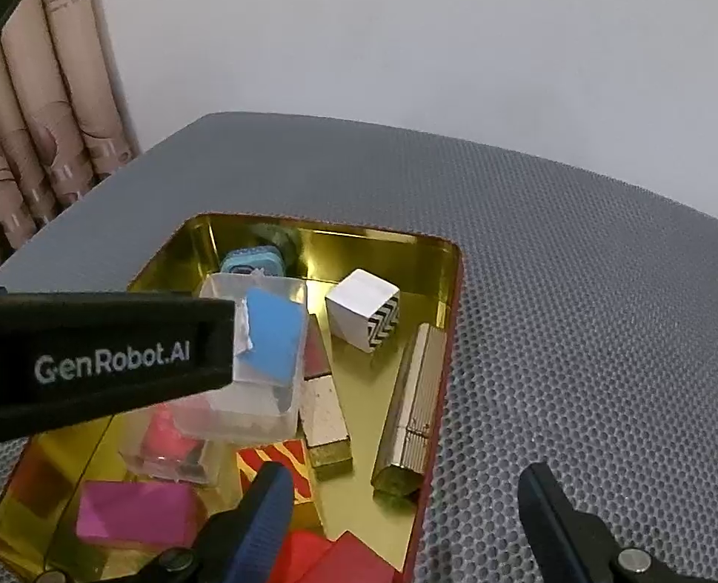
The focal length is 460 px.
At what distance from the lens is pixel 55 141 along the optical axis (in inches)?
26.27

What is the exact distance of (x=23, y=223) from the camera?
68.2 cm

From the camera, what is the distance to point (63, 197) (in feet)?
2.431

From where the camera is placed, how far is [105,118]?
2.358 ft
